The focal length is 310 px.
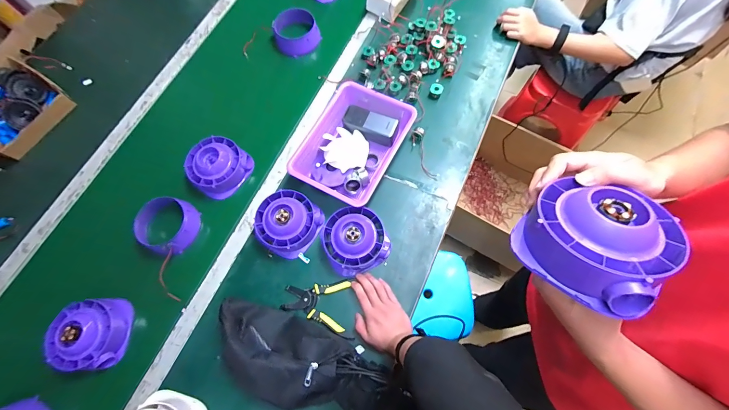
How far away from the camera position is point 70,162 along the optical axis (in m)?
0.87

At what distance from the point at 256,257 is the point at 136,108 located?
20.42 inches

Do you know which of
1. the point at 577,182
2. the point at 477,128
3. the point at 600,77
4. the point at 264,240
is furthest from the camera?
the point at 600,77

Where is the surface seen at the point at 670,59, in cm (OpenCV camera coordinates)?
(85.9, -40.8, 87.9)

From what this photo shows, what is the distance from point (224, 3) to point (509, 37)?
824 mm

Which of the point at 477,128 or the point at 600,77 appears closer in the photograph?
the point at 477,128

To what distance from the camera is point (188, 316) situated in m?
0.65

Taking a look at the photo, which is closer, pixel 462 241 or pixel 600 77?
pixel 600 77

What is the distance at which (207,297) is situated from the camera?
2.180ft

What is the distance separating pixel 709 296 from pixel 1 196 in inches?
53.54

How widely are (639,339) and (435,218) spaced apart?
0.38m

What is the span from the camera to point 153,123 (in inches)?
32.64

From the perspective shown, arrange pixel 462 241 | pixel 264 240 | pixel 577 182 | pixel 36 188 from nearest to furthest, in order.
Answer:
1. pixel 577 182
2. pixel 264 240
3. pixel 36 188
4. pixel 462 241

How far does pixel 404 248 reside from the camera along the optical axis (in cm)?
68.9

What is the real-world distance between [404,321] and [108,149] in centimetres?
81.4

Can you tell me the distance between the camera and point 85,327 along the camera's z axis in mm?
605

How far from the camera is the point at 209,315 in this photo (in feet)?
2.16

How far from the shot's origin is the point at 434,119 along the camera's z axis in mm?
779

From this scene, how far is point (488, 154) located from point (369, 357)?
1.12 m

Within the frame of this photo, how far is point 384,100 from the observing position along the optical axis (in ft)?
2.45

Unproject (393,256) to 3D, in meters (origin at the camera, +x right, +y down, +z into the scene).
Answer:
(0.064, 0.112, 0.687)

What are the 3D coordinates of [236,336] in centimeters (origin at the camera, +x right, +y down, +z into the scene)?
(-22.5, 23.1, 55.3)

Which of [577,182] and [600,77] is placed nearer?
[577,182]
